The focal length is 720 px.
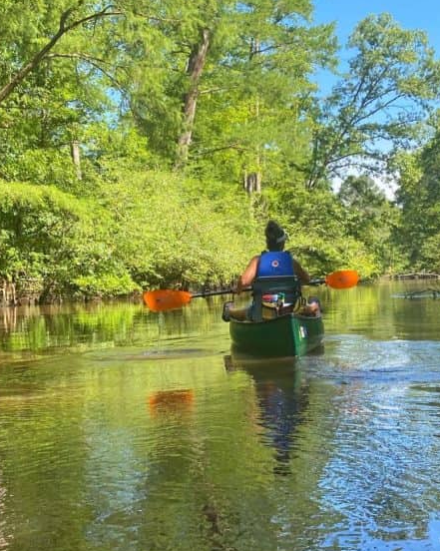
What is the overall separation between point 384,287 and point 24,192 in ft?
79.8

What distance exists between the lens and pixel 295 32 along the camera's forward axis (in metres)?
33.1

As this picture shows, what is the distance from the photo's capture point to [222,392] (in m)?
7.07

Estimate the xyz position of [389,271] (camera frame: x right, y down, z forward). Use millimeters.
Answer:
(14180, -361, 60402)

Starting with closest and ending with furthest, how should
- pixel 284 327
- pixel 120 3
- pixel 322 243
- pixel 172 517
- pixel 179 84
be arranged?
pixel 172 517
pixel 284 327
pixel 120 3
pixel 179 84
pixel 322 243

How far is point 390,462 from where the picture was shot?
4381mm

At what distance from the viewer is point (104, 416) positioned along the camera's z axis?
6.03m

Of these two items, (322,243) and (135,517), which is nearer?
(135,517)

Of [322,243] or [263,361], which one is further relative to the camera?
[322,243]

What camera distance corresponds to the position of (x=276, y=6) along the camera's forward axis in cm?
3270

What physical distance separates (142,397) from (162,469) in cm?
253

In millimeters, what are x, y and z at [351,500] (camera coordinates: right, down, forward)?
(678, 1160, 3697)

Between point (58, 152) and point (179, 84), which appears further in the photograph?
point (179, 84)

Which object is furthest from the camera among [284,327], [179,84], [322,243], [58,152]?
[322,243]

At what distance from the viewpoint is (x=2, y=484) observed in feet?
13.6

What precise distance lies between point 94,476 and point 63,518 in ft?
2.38

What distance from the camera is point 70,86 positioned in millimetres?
22829

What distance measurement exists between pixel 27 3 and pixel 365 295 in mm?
16766

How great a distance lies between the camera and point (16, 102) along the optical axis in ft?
75.4

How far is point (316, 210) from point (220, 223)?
36.7 feet

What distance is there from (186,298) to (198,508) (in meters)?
8.01

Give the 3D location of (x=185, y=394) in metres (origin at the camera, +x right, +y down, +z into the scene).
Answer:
(-0.34, 1.16, 6.99)

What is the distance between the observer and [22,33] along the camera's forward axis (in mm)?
18995
